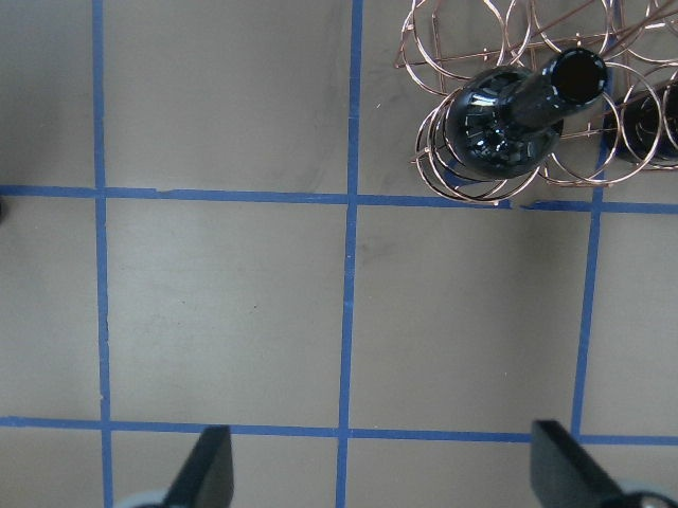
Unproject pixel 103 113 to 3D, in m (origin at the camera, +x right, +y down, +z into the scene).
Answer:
(-0.231, -0.131, 0.466)

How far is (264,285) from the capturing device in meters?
0.49

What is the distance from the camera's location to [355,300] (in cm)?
48.8

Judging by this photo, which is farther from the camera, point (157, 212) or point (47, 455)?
point (47, 455)

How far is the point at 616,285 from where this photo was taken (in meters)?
0.48

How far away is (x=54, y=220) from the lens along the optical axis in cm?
47.9

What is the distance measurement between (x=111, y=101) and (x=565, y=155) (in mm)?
436

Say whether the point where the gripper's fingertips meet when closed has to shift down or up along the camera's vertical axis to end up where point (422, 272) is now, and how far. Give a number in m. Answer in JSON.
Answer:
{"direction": "up", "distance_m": 0.039}

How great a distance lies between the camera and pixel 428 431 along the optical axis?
0.51 m

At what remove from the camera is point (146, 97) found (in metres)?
0.46

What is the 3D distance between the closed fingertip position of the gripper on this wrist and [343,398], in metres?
0.35

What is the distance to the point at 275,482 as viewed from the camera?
51.3 centimetres

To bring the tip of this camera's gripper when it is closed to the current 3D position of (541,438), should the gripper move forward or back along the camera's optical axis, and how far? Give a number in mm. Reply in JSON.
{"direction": "back", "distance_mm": 22}

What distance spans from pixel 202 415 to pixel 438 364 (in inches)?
9.72

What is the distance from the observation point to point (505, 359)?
1.625ft

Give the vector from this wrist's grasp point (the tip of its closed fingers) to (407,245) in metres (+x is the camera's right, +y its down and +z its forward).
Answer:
(0.050, -0.066, 0.322)

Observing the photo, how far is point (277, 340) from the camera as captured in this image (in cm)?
49.4

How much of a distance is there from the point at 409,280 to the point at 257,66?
0.826ft

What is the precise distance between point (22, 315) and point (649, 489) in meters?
0.67

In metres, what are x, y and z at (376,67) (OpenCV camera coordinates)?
(0.029, -0.173, 0.460)

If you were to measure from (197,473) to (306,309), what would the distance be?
1.224ft

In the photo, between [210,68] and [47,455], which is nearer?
[210,68]

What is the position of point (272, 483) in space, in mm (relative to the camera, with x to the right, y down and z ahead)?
(-76, 244, 513)

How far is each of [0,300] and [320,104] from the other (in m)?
0.38
